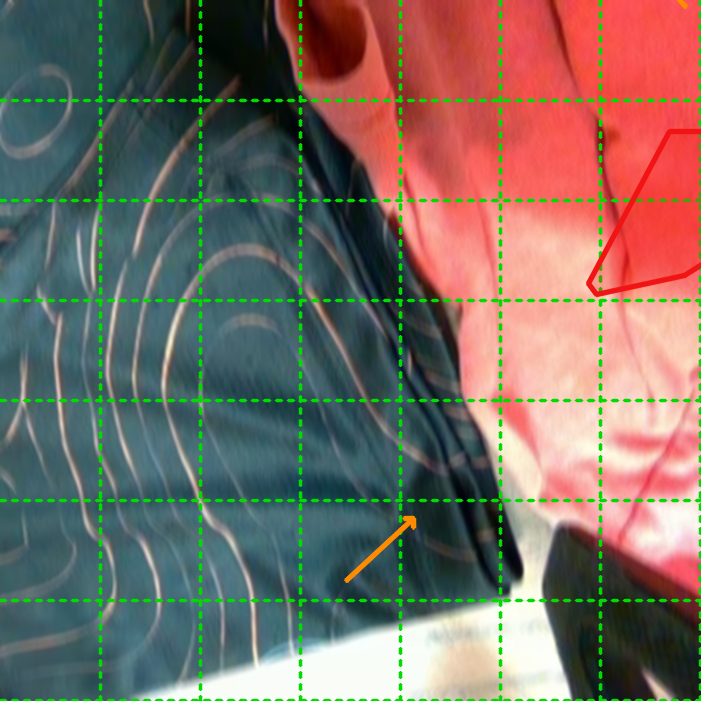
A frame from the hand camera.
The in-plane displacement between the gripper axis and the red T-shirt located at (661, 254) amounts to 9.0 cm to the right and 3.2 cm up.
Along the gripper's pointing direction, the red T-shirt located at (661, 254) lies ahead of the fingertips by 6.7 cm.
